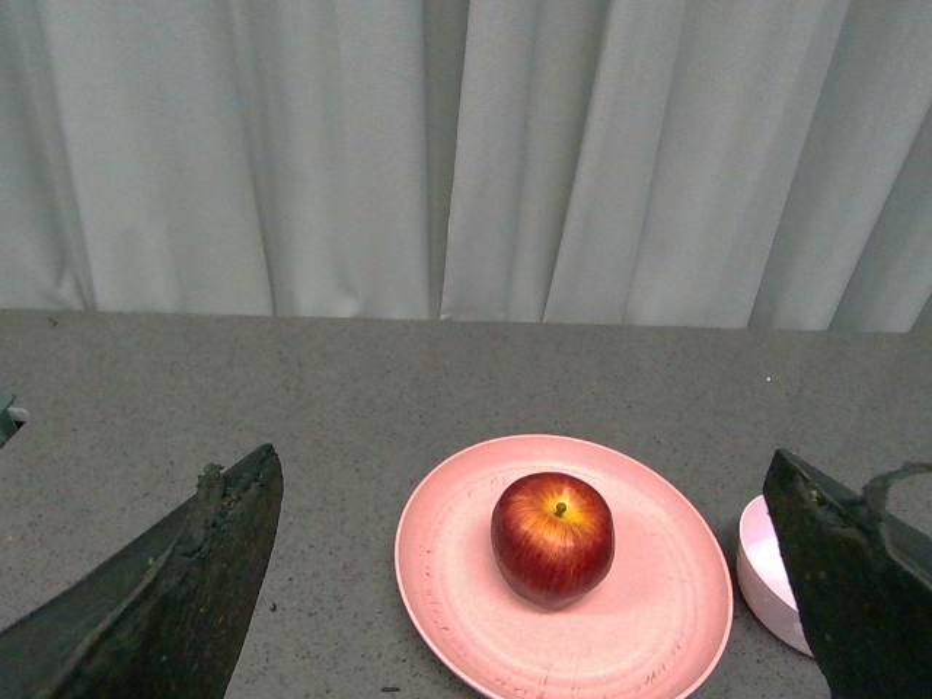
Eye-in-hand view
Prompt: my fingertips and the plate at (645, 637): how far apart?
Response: The gap is 32.7 centimetres.

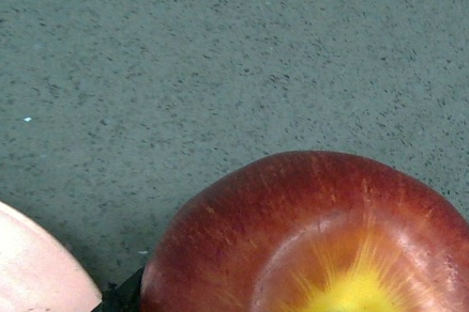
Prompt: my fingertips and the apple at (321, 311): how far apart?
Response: The gap is 2.9 centimetres.

